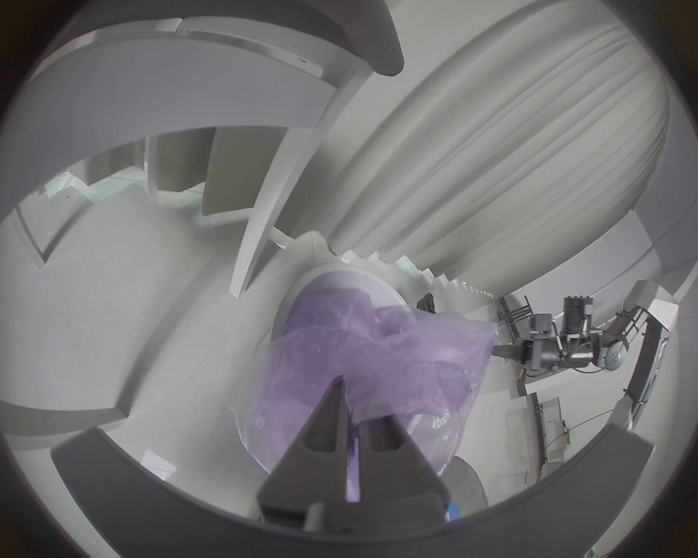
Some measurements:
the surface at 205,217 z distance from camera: 0.407 meters
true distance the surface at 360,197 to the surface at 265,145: 0.253 meters
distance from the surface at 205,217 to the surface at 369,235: 0.487 meters
